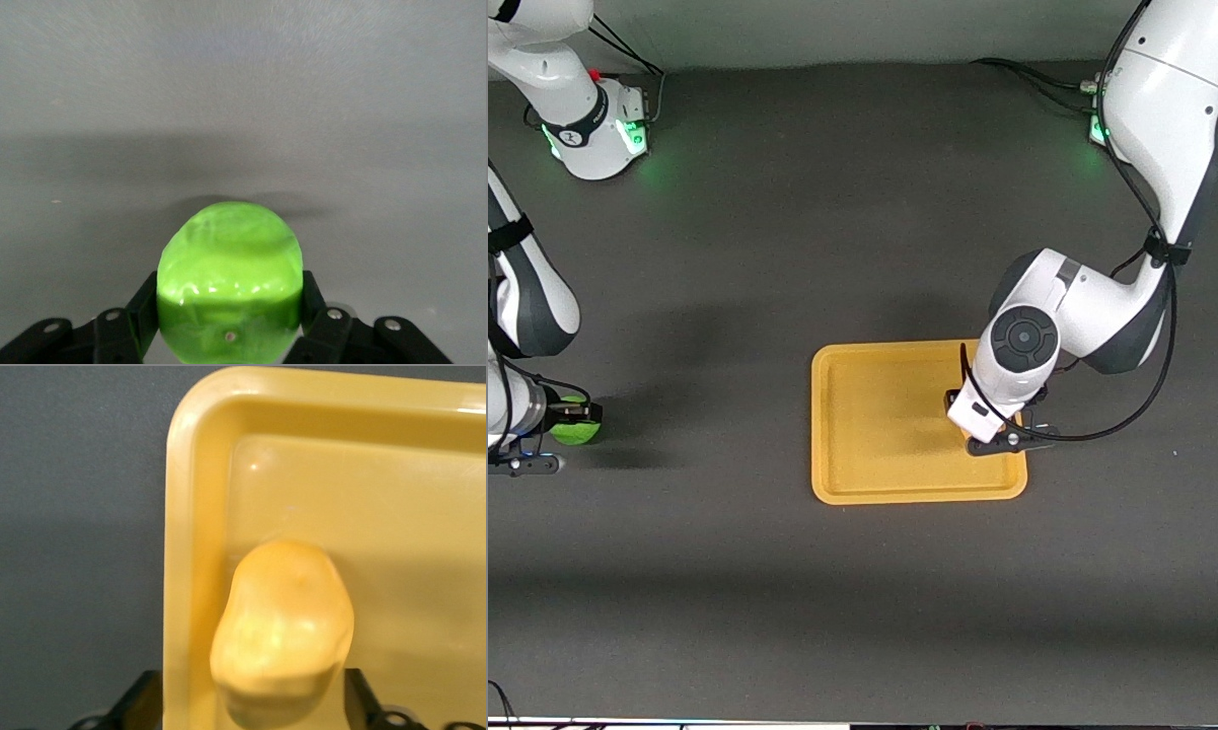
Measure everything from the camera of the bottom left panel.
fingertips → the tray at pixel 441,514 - 138 mm.
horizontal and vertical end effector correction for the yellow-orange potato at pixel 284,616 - Right 15 mm and up 42 mm.
